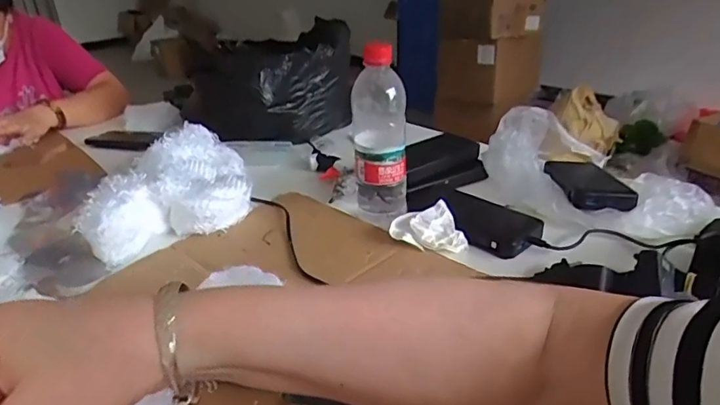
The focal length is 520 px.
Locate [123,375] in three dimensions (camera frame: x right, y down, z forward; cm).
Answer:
(-10.0, 7.4, 21.9)

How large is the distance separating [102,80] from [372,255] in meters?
0.979

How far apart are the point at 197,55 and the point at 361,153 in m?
0.465

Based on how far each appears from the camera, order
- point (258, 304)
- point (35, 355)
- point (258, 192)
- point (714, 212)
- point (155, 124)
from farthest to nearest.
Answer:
1. point (155, 124)
2. point (258, 192)
3. point (714, 212)
4. point (258, 304)
5. point (35, 355)

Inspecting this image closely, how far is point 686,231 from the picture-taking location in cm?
59.6

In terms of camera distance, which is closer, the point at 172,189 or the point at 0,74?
the point at 172,189

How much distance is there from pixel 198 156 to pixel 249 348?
588 millimetres

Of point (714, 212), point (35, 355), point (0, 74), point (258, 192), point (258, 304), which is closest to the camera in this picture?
point (35, 355)

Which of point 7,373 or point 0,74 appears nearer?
point 7,373

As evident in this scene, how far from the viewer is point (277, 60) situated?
89.0cm

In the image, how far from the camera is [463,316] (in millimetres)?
275

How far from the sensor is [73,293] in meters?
0.561

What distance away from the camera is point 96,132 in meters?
1.080

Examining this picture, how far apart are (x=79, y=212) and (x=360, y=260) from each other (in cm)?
34.0

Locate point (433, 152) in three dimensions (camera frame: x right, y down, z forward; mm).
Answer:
(112, -77, 792)

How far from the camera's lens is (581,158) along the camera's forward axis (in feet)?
2.445

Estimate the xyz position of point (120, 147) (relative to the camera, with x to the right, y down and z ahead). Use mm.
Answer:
(-442, -101, 955)

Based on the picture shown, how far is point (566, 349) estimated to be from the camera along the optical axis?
26.8 cm

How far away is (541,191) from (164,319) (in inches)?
21.14

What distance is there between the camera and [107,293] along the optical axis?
568 millimetres

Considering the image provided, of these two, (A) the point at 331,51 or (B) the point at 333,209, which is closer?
(B) the point at 333,209

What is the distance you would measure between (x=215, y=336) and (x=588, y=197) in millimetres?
508

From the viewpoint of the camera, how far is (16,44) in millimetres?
1196
